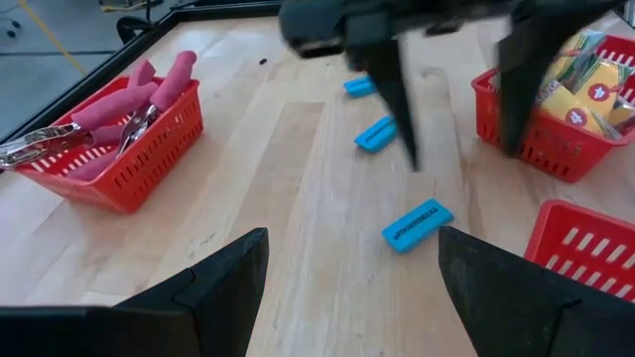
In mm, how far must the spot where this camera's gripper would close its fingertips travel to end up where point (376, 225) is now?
144

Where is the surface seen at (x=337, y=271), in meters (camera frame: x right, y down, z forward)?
(0.012, 0.063, 0.226)

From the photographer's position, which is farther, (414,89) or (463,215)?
(414,89)

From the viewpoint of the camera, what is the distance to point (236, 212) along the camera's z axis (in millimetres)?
275

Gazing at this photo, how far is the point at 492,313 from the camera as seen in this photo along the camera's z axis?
7.7 centimetres

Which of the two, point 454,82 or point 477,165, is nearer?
point 477,165

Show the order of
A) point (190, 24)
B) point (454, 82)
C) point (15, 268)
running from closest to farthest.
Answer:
point (15, 268) → point (454, 82) → point (190, 24)

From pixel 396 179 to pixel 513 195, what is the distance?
0.091 m

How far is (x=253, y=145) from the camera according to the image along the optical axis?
1.101 ft

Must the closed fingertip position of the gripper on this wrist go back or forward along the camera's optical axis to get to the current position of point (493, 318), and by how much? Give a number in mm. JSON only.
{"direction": "back", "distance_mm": 33}

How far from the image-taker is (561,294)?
0.061 metres

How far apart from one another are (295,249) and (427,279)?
0.314 ft

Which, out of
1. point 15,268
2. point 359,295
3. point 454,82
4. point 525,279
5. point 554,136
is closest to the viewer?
point 525,279

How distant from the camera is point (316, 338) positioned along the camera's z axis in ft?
0.646

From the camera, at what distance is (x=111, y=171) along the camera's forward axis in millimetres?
253

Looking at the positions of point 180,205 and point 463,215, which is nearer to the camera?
point 463,215

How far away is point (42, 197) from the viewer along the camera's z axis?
32.0cm

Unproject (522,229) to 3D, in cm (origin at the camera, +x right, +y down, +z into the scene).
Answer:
(14.6, 3.4, 23.0)

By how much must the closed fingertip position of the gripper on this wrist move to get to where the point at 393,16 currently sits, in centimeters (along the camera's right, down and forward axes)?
(2.7, -10.3, 5.3)

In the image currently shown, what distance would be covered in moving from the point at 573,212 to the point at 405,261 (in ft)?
0.334

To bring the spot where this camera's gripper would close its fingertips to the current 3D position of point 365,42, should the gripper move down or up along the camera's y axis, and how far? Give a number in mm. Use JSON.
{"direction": "up", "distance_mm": 86}

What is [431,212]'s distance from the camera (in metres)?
0.238

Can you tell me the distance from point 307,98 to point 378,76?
22.8cm

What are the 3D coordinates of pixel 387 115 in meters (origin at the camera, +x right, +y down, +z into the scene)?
(0.067, -0.067, 0.323)

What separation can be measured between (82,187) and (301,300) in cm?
18.9

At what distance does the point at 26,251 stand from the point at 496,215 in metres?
0.389

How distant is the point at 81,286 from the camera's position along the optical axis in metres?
0.243
